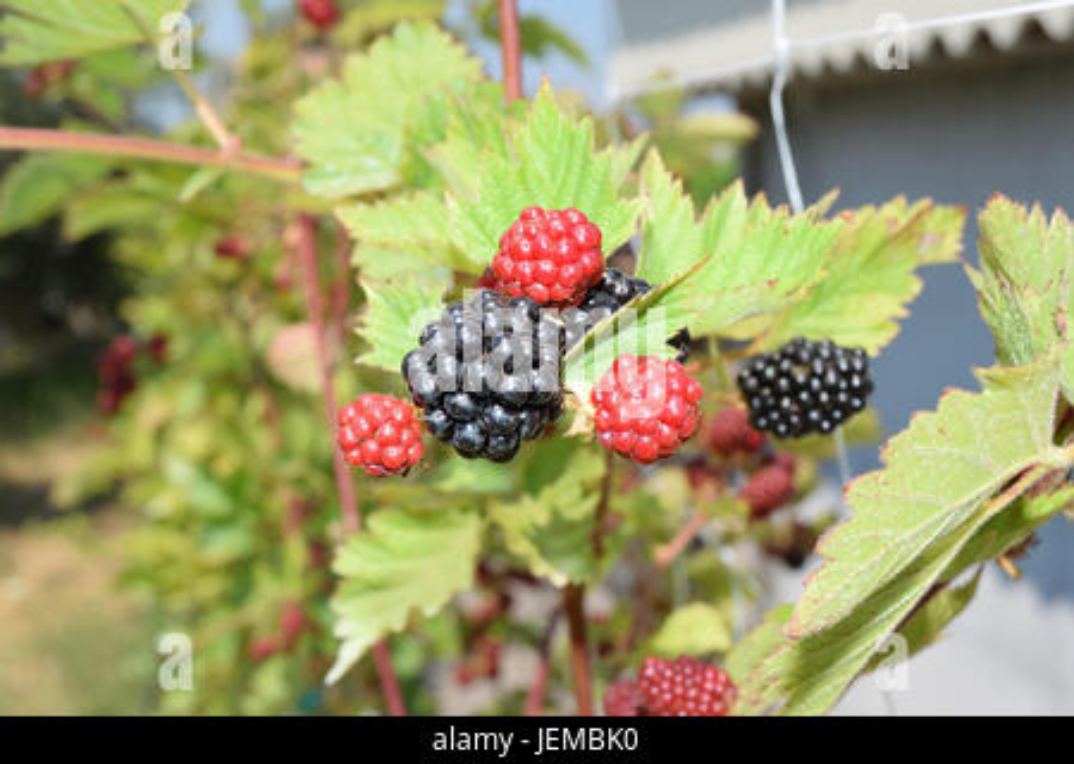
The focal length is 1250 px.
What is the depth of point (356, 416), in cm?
17.4
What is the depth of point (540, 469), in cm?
25.1
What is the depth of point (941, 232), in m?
0.227
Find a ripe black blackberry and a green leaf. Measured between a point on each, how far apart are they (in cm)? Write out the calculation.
Ripe black blackberry: pixel (488, 376), depth ~ 16.7 cm
Green leaf: pixel (850, 638), depth ~ 19.5 cm
Difference in the image plane ~ 6.9 cm
Depth difference = 19.5 - 16.7 = 2.8 cm
Distance = sqrt(difference in the image plane**2 + depth difference**2) = sqrt(6.9**2 + 2.8**2) = 7.4 cm
